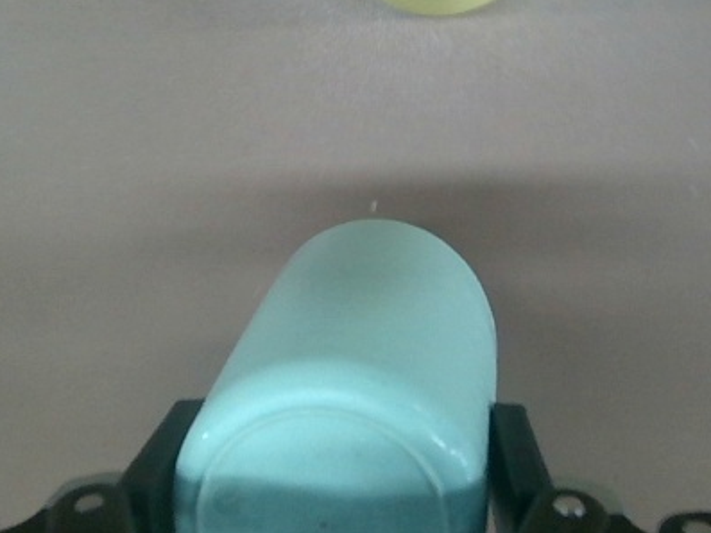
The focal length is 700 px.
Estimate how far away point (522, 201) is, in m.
0.259
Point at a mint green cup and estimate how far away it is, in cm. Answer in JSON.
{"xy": [330, 490], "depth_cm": 11.4}
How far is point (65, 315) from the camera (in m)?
0.279
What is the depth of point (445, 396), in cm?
12.1
